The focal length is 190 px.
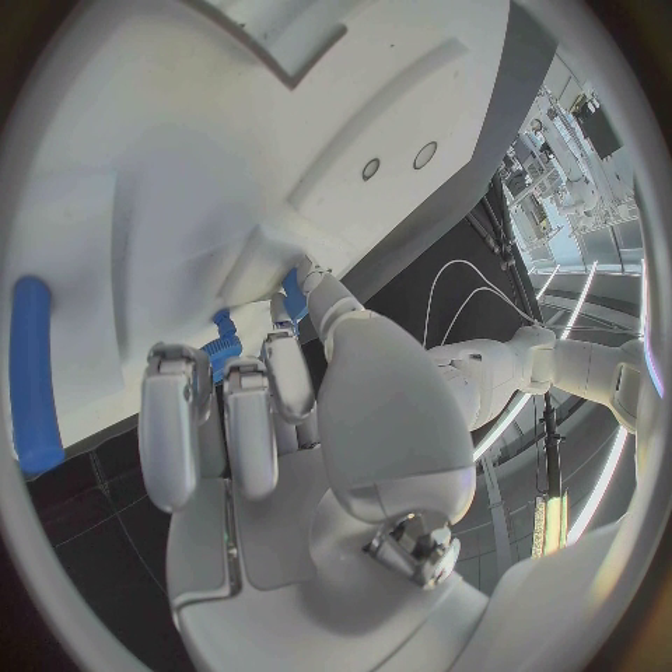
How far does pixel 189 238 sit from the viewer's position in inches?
2.45

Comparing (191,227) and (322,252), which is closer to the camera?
(191,227)

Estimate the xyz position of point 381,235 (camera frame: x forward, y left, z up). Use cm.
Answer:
(19.7, -5.8, 9.0)

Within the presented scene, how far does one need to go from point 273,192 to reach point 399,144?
72mm

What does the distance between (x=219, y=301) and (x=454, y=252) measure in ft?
2.30

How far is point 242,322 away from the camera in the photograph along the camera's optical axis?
0.17 metres

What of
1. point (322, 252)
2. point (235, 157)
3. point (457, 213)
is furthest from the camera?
point (457, 213)

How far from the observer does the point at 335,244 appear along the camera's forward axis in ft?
0.47

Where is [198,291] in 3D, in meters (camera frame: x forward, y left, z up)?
(0.092, 0.076, 0.020)

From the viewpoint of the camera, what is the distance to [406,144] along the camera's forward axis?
0.08 metres

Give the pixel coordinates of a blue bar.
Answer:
(32, 375)

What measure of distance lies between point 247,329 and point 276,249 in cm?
10.8

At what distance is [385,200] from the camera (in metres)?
0.13

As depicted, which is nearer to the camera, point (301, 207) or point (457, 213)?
point (301, 207)

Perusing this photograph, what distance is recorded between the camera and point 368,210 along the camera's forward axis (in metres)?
0.13

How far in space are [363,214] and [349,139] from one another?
2.61 inches

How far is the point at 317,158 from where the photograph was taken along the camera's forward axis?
7.3 cm

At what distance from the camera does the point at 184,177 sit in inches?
1.64
